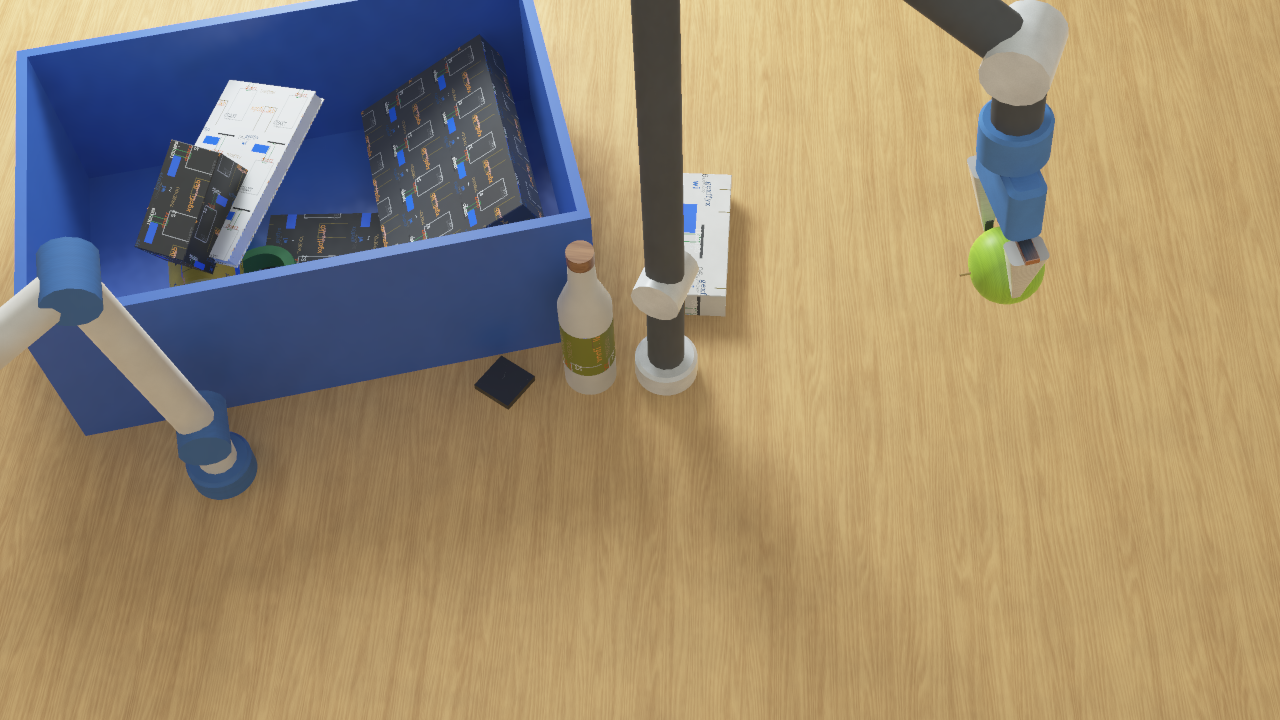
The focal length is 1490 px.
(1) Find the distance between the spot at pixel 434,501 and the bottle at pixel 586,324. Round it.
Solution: They're about 0.3 m apart.
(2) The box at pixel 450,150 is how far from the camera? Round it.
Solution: Roughly 1.8 m from the viewpoint.
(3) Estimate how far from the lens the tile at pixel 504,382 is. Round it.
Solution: The tile at pixel 504,382 sits about 1.7 m away.
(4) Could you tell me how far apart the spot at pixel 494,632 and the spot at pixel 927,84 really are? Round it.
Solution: Roughly 0.9 m in a straight line.
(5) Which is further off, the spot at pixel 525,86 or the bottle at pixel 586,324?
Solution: The spot at pixel 525,86, by depth.
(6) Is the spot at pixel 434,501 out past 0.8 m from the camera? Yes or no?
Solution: yes
